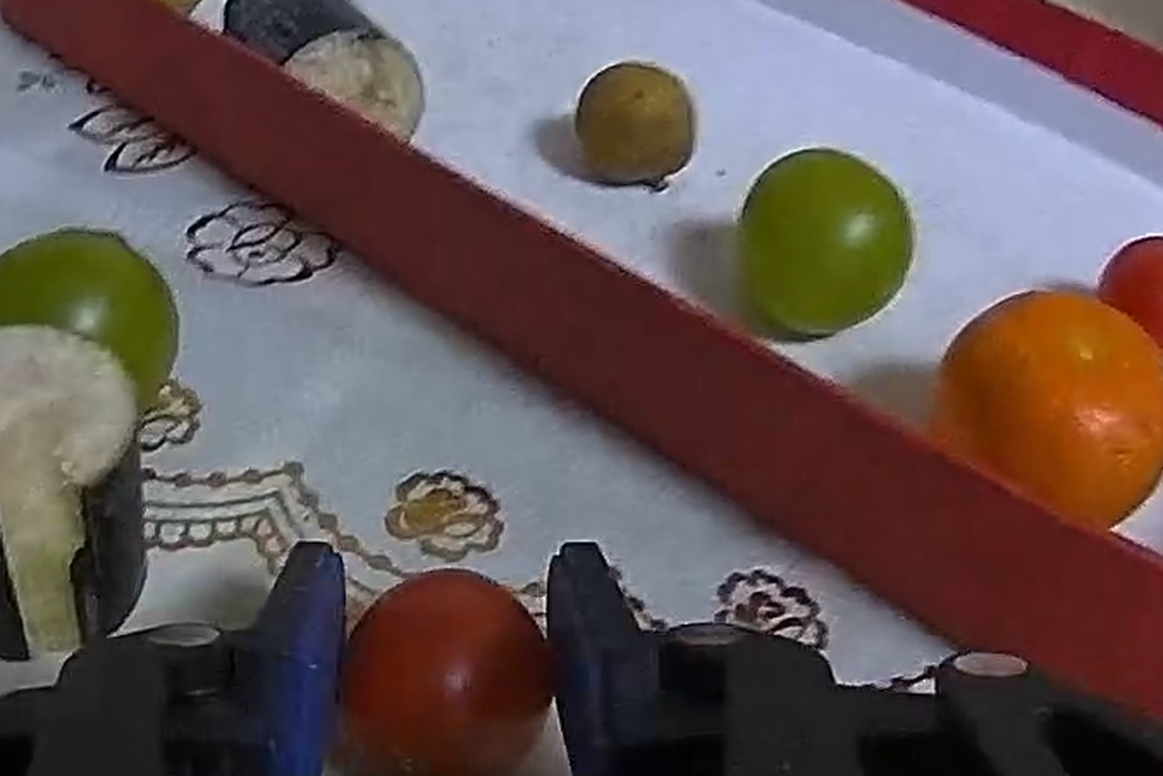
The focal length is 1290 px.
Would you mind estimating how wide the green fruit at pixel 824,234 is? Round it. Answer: About 3 cm.
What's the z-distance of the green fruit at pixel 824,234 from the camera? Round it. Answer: About 23 cm.
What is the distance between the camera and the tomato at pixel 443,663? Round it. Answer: About 12 cm.
